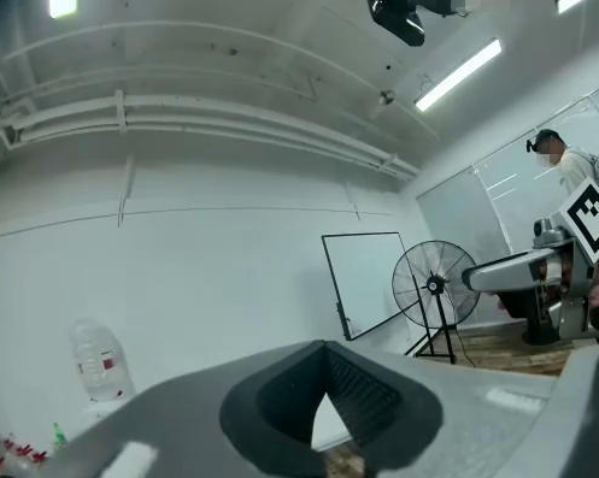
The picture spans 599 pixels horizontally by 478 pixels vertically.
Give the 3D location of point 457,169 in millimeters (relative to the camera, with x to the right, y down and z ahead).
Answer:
(2308, -1094, 2043)

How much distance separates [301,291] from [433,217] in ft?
7.828

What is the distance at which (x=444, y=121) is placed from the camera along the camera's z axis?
212.5 centimetres

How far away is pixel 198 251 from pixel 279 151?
1.490 m

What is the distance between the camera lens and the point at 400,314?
1929 millimetres

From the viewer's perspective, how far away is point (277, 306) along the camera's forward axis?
1.415 metres

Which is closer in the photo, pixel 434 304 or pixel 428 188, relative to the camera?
pixel 434 304

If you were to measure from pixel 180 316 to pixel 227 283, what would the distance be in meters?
0.408

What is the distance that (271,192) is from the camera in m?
1.822

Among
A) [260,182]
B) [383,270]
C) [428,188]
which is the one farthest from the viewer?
[428,188]

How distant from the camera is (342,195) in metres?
2.271

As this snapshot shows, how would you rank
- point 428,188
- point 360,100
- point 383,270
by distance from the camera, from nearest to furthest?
point 383,270
point 360,100
point 428,188

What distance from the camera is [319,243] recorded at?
71.86 inches

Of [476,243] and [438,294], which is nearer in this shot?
[438,294]

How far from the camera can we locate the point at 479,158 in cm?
174.9

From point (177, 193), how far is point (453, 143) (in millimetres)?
3590

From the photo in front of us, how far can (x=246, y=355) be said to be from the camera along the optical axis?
1.171 m

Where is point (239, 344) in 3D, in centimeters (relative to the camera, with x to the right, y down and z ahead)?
(-45.4, 76.2, 118.4)

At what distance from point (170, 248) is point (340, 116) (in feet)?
8.606

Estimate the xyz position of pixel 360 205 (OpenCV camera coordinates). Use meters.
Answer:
(0.824, -0.466, 2.352)

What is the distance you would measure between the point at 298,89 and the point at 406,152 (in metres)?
2.123

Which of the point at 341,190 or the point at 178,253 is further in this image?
the point at 341,190

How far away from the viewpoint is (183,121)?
3.907ft
